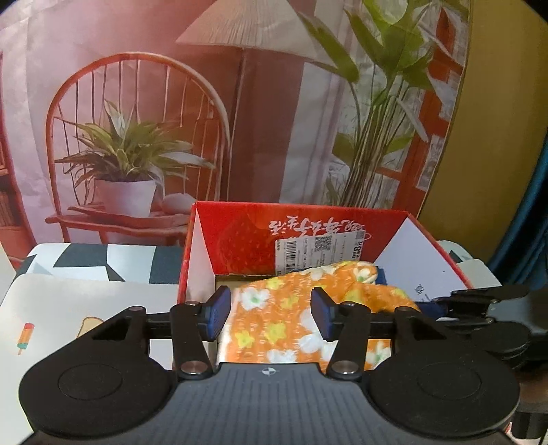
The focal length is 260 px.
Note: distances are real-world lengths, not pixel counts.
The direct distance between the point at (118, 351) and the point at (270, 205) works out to 254 mm.
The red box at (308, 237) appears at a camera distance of 332 mm.
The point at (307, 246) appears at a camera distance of 339 mm.
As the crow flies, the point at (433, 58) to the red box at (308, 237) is 484 mm.
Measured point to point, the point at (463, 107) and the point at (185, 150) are 643 mm apart.
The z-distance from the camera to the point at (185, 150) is 439 mm.
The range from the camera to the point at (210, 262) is 333 mm.
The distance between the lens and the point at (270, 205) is 300 mm.
